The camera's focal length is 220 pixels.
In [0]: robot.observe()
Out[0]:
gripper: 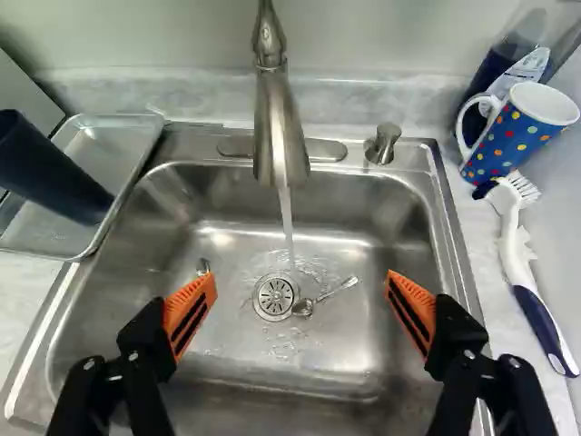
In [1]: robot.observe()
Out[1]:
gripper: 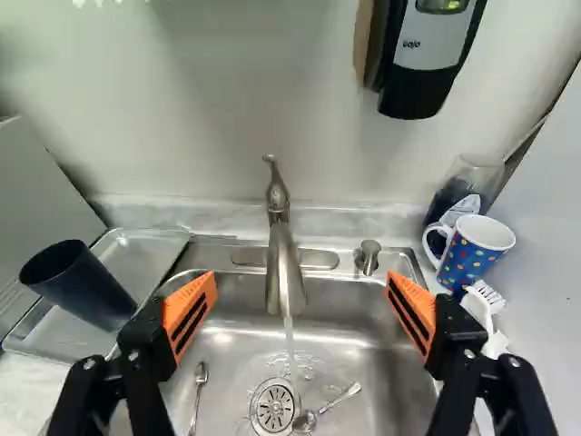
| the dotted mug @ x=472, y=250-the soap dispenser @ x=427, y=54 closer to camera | The soap dispenser |
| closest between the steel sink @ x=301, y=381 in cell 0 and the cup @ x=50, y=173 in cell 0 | The cup |
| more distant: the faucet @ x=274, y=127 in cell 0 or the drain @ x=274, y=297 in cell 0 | The drain |
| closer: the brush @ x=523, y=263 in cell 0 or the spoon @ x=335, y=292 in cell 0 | The brush |
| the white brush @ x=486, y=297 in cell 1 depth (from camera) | 0.39 m |
